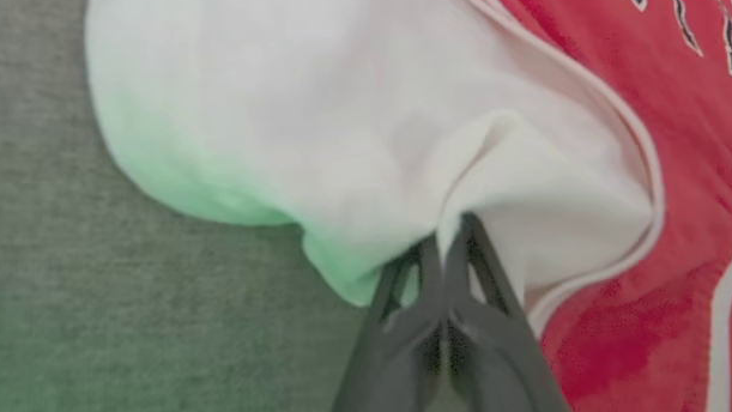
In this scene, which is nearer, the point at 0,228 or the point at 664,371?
the point at 0,228

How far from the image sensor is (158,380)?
0.103 meters

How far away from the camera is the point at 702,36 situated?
0.199 m

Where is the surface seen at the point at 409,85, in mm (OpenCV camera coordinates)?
(9, -25, 123)

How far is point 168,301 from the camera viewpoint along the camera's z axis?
0.104 meters

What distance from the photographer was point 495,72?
0.134m

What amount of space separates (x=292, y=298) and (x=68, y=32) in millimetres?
59

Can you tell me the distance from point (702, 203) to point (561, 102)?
0.067 m

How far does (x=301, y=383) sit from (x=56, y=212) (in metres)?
0.050

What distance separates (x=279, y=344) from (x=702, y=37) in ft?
0.603

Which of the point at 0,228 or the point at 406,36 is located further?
the point at 406,36

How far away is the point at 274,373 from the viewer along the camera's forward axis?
11.2cm

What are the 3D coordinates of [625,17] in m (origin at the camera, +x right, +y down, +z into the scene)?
(0.076, -0.055, 0.162)

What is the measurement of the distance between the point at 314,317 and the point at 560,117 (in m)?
0.072

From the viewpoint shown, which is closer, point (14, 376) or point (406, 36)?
point (14, 376)

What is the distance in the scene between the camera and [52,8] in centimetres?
9.9

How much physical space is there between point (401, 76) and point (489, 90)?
22 millimetres

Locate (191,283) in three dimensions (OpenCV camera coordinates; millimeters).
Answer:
(-29, 13, 106)

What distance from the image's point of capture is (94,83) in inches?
3.93

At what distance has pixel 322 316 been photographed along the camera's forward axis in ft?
0.384

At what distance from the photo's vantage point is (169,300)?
10.5 cm
